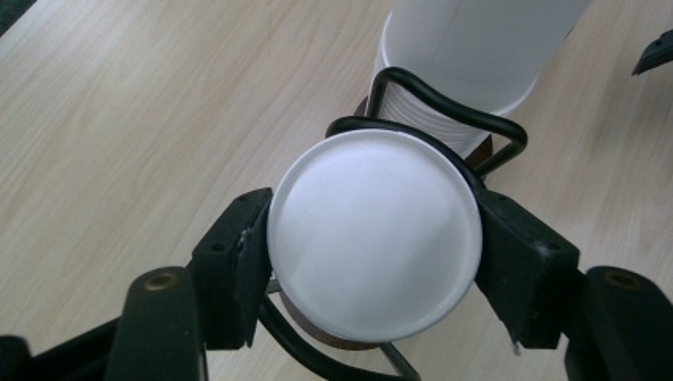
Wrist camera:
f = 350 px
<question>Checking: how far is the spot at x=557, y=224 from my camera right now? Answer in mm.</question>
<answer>251 millimeters</answer>
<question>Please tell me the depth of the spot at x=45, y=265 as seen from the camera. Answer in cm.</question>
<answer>23.7 centimeters</answer>
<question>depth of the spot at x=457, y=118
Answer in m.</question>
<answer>0.132 meters</answer>
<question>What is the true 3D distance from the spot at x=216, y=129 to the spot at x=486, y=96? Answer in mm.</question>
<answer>200 millimeters</answer>
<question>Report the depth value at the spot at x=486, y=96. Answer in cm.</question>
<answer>13.9 centimeters</answer>
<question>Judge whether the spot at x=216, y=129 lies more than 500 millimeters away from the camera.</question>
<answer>No</answer>
